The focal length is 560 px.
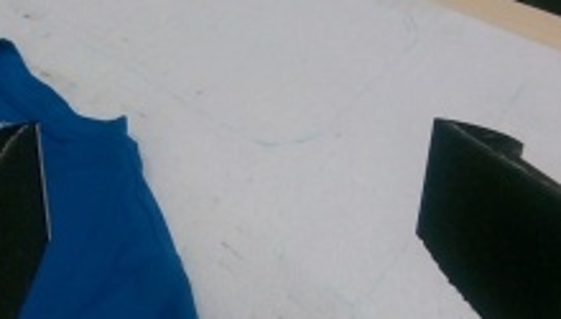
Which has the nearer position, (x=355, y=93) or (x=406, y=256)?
(x=406, y=256)

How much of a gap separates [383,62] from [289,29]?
2.69 inches

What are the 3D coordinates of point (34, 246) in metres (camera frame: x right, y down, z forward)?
(-0.045, 0.016, 0.095)

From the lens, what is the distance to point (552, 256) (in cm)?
8.2

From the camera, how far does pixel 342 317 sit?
24.4 centimetres

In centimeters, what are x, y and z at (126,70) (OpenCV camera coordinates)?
(-9.9, -5.8, 34.7)

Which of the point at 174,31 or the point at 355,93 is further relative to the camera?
the point at 174,31

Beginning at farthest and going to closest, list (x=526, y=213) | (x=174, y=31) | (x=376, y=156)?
1. (x=174, y=31)
2. (x=376, y=156)
3. (x=526, y=213)

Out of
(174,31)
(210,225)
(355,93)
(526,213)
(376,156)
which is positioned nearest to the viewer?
(526,213)

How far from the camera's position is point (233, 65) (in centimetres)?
35.9

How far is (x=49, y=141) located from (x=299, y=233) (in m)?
0.143

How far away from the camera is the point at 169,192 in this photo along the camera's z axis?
0.922ft

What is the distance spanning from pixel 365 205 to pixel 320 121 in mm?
63

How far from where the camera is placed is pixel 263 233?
270 millimetres

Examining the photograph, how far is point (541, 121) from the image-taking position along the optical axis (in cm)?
34.8

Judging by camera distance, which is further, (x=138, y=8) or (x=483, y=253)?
(x=138, y=8)

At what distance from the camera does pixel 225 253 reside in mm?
259

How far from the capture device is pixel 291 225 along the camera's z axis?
0.276 metres

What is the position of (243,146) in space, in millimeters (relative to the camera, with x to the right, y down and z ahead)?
(-21, -7, 309)

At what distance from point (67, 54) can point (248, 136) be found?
14.1 cm

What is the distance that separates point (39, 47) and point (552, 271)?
351 millimetres

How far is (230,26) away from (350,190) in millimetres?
160

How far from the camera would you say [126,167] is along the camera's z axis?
274 millimetres
